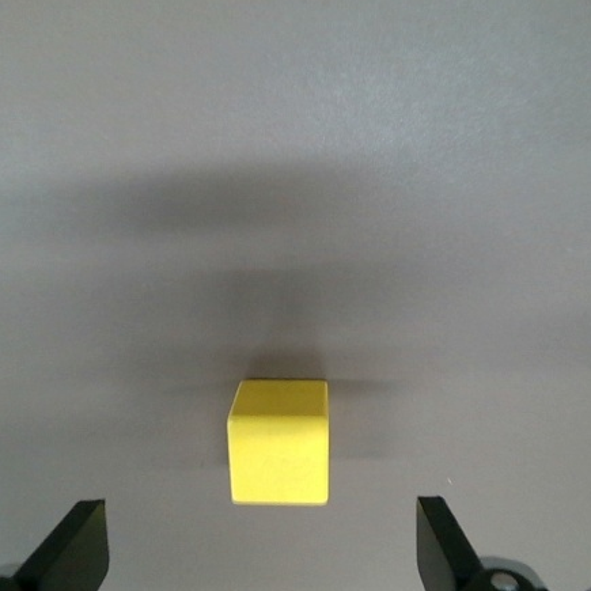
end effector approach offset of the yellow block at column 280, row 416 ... 97 mm.
